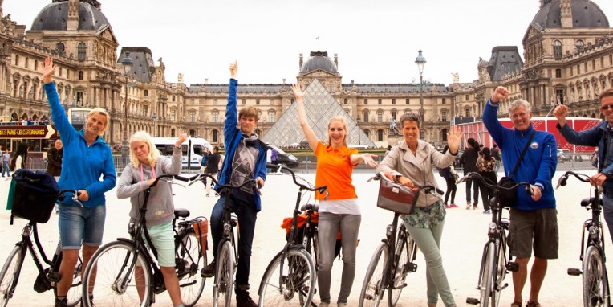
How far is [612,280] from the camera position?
15.7 ft

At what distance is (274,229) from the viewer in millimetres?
8090

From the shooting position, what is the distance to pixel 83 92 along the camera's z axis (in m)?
54.8

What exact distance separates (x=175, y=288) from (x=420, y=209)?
5.97 ft

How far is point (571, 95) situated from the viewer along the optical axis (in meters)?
53.4

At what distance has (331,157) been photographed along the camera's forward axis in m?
4.00

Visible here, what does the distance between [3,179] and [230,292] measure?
853 inches

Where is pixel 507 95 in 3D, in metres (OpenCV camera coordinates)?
(1.49, -0.43, 3.90)

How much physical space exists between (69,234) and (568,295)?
3948 mm

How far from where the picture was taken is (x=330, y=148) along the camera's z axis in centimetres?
407

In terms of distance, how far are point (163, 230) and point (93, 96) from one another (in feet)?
182

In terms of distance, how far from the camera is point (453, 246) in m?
6.57

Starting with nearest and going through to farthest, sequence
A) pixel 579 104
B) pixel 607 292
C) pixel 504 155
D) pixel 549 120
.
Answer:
1. pixel 607 292
2. pixel 504 155
3. pixel 549 120
4. pixel 579 104

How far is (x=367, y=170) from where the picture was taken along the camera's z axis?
28371 millimetres

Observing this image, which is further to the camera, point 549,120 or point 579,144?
point 549,120

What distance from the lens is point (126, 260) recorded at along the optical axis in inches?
148

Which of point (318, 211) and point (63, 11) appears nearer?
point (318, 211)

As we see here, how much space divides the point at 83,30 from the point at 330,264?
57.1m

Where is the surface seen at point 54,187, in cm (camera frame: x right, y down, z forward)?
(-173, 23, 374)

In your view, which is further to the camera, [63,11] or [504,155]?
[63,11]

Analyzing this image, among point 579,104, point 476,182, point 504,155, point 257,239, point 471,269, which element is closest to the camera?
point 504,155

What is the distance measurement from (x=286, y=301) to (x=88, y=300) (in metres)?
1.34

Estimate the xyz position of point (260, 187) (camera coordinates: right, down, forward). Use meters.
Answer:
(-0.35, 0.26, 4.10)
